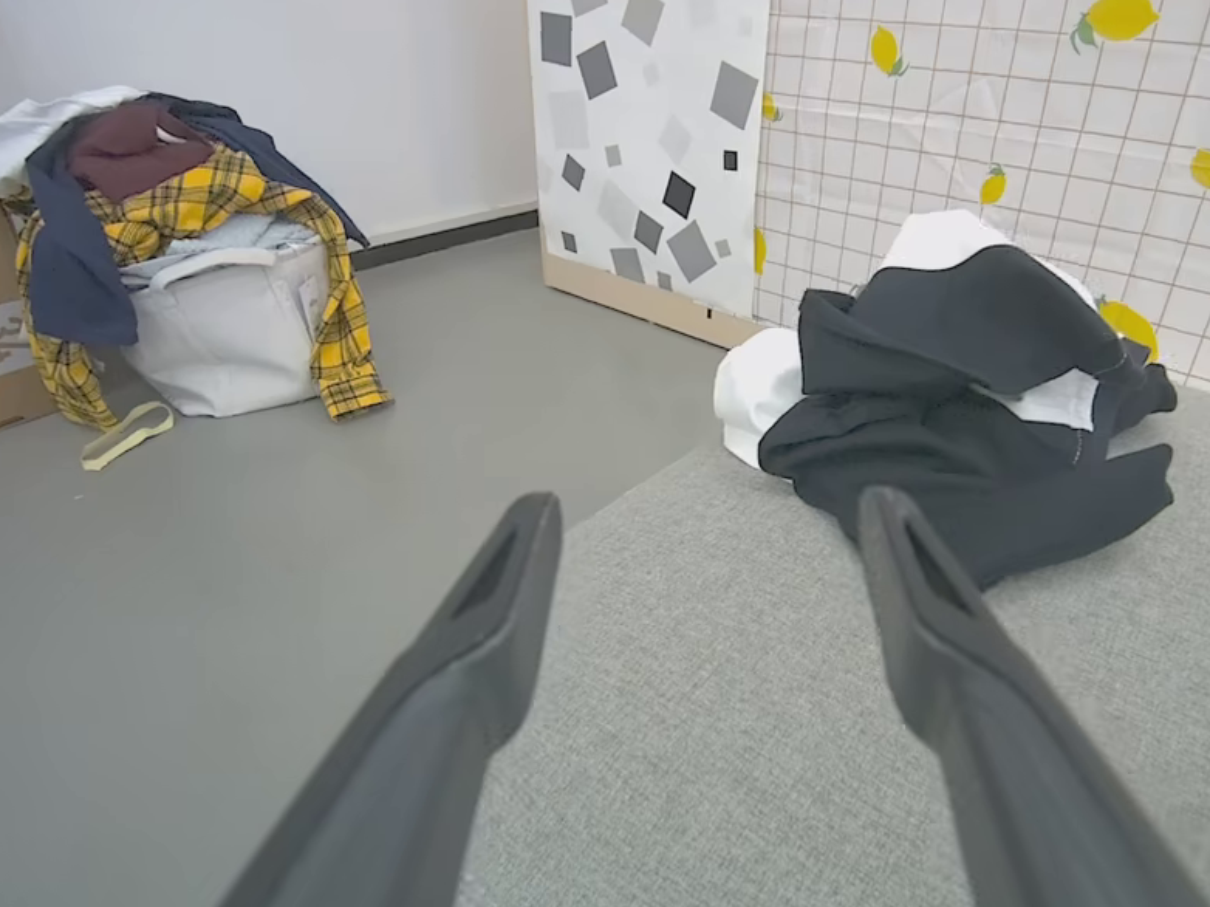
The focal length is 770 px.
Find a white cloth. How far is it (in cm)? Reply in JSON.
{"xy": [11, 135], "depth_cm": 94.2}
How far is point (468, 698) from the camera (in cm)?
7.9
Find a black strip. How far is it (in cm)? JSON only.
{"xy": [478, 231], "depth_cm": 187.8}
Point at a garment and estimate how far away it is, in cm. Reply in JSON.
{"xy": [135, 146], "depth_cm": 97.8}
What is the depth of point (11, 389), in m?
1.115
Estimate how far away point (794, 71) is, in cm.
105.1
